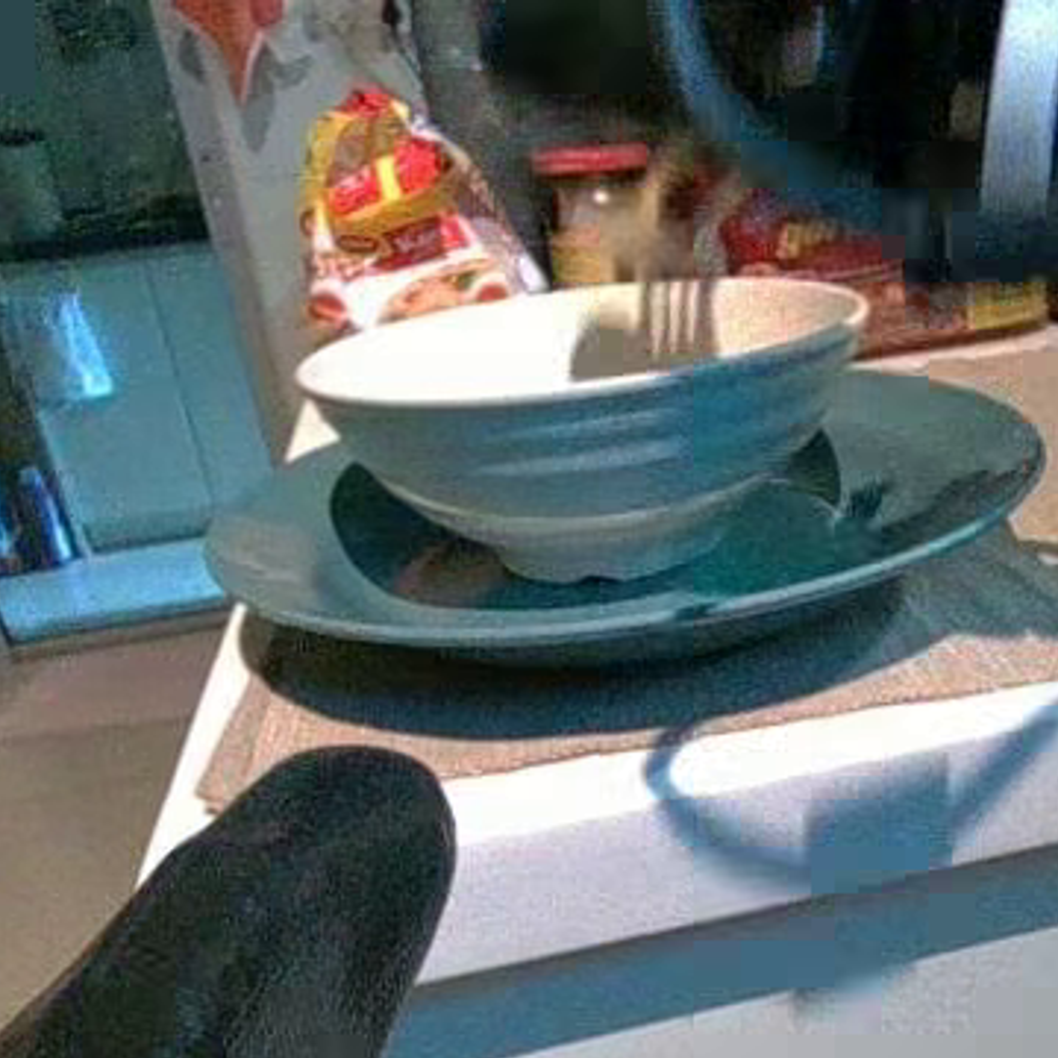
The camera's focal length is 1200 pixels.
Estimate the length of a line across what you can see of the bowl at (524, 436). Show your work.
Real size ~ 12.4 cm
Endpoints: (346, 446), (818, 421)
Apparent size = sqrt((818 - 346)**2 + (446 - 421)**2) = 473 px
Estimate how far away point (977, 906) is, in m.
0.315
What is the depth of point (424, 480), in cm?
30.5
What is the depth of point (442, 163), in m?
0.548
